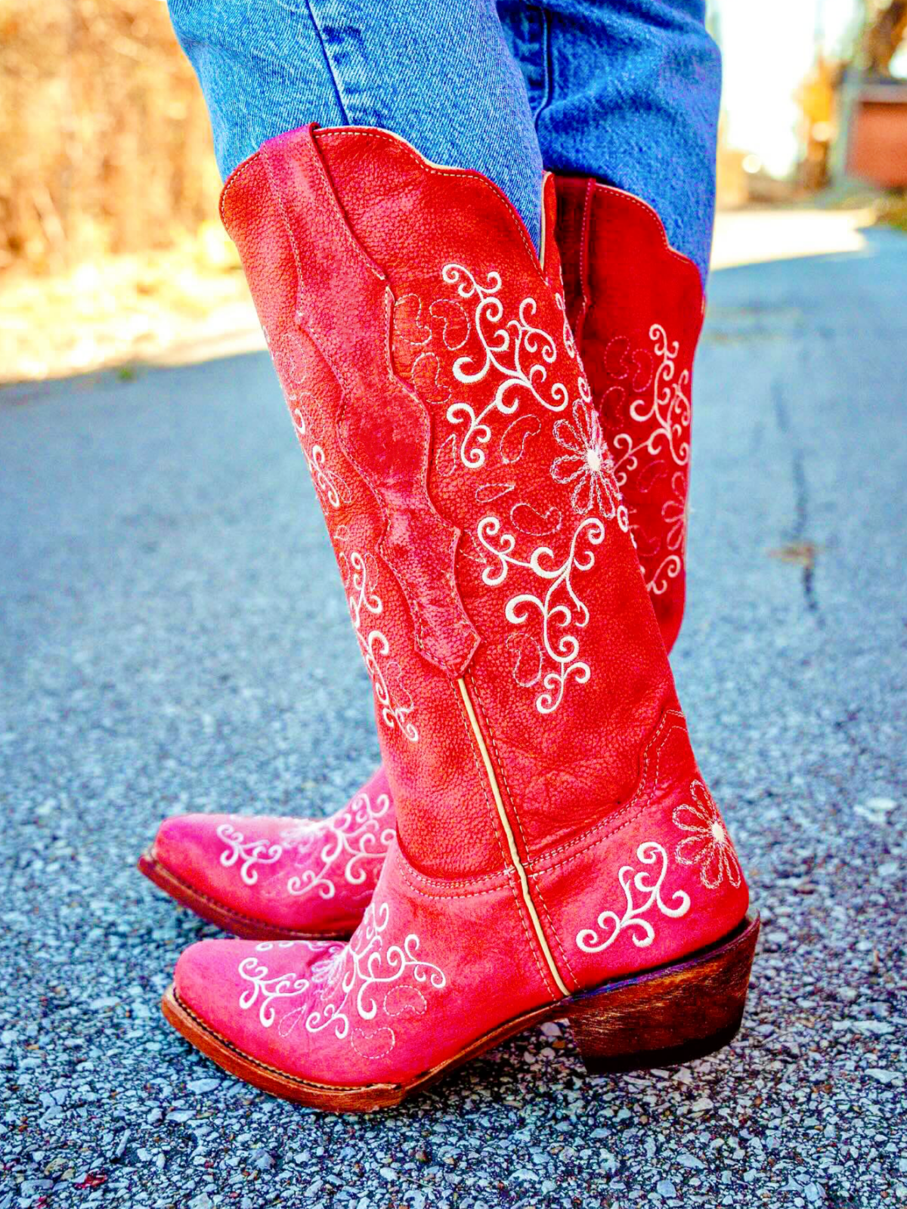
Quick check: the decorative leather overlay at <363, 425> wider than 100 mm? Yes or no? no
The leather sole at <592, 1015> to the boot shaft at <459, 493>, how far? 248 mm
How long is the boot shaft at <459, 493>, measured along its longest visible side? 334 mm
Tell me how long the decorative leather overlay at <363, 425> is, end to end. 243 mm
